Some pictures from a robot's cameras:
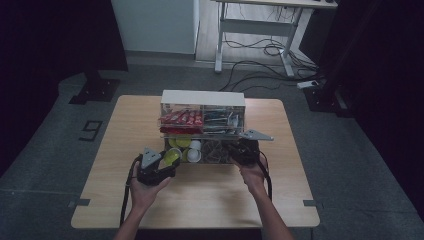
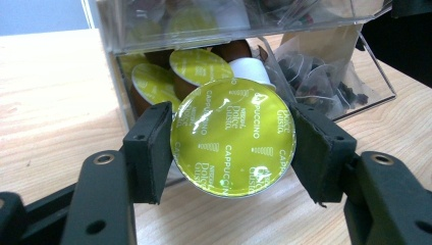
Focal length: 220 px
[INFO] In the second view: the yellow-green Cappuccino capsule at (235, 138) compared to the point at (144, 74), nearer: The yellow-green Cappuccino capsule at (235, 138).
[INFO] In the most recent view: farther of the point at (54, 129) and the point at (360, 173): The point at (54, 129).
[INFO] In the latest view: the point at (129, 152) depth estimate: 3 inches.
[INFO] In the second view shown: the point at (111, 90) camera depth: 12 inches.
